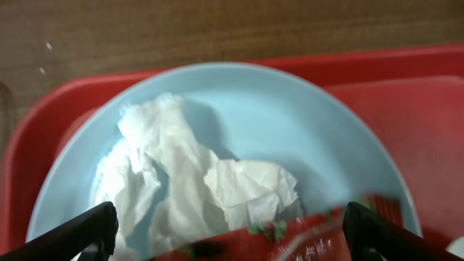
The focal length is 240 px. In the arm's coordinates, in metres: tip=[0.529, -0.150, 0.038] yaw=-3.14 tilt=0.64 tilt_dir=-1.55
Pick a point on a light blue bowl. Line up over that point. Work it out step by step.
Light blue bowl: pixel (262, 116)
Going straight down, the gripper lands at: (230, 205)
Error right in the picture ≈ 0.018 m
Error up in the picture ≈ 0.051 m
Picture right, in the arm's axes = (cos(yaw), sin(yaw)) = (cos(-3.14), sin(-3.14)) = (-1.000, -0.002)
Picture up, in the arm's axes = (-sin(yaw), cos(yaw)) = (0.002, -1.000)
Move = error right × picture right + error up × picture up = 0.018 × (-1.000, -0.002) + 0.051 × (0.002, -1.000) = (-0.018, -0.051) m
Goal = tip + move = (0.529, -0.150) + (-0.018, -0.051) = (0.511, -0.201) m
Distance to move = √((-0.018)² + (-0.051)²) = 0.054 m
Lined up already (within 0.02 m)? 0.054 ≥ 0.02, so no
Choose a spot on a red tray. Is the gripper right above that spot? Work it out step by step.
Red tray: pixel (399, 85)
Going straight down, the gripper lands at: (230, 205)
Error right in the picture ≈ 0.105 m
Error up in the picture ≈ 0.072 m
Picture right, in the arm's axes = (cos(yaw), sin(yaw)) = (cos(-3.14), sin(-3.14)) = (-1.000, -0.002)
Picture up, in the arm's axes = (-sin(yaw), cos(yaw)) = (0.002, -1.000)
Move = error right × picture right + error up × picture up = 0.105 × (-1.000, -0.002) + 0.072 × (0.002, -1.000) = (-0.105, -0.072) m
Goal = tip + move = (0.529, -0.150) + (-0.105, -0.072) = (0.424, -0.222) m
Distance to move = √((-0.105)² + (-0.072)²) = 0.127 m
Lined up (within 0.02 m)? 0.127 ≥ 0.02, so no
